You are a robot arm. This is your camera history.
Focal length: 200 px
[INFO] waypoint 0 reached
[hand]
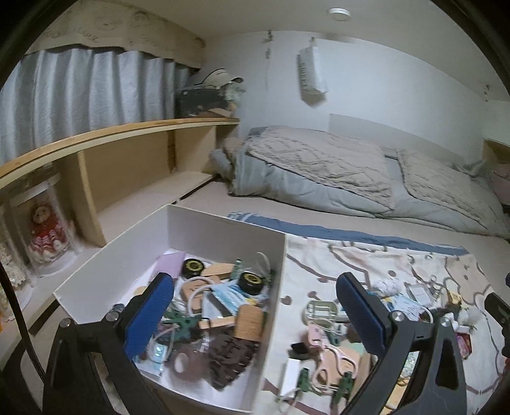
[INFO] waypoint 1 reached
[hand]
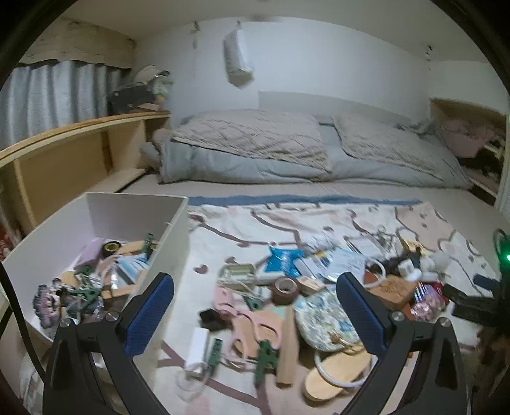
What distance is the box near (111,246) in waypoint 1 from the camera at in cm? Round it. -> 31
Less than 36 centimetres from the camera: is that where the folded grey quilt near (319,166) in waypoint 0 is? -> No.
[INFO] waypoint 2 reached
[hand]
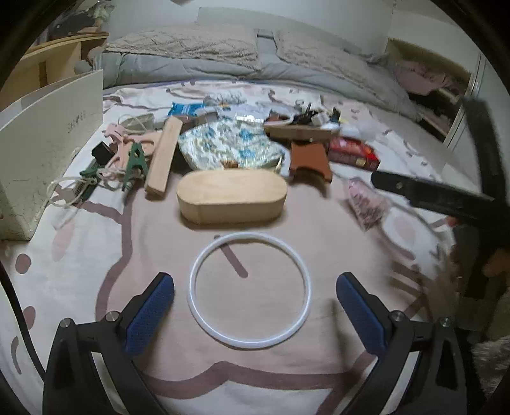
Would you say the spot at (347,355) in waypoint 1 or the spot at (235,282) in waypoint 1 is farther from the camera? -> spot at (235,282) in waypoint 1
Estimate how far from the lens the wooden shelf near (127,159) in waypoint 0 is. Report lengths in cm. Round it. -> 66
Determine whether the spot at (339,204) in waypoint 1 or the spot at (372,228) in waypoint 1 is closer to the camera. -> spot at (372,228) in waypoint 1
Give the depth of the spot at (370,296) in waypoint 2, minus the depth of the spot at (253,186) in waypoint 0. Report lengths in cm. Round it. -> -69
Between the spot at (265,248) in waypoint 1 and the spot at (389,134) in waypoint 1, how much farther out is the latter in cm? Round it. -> 41
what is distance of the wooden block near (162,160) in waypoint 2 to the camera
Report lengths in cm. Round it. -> 16
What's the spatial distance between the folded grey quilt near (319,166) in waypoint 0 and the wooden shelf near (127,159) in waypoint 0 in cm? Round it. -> 80
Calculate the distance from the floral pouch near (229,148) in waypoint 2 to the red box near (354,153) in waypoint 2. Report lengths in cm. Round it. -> 18
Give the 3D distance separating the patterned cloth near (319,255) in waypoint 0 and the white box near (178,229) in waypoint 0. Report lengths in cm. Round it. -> 34
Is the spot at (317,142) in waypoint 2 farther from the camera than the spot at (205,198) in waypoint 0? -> No.
